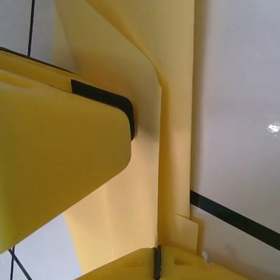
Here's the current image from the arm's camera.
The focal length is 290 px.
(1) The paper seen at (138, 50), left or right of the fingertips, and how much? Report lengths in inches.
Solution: 0.3 inches to the left.
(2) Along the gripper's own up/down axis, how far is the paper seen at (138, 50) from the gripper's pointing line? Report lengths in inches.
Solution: 2.4 inches up.
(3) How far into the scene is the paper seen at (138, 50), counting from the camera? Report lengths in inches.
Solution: Approx. 3.8 inches.
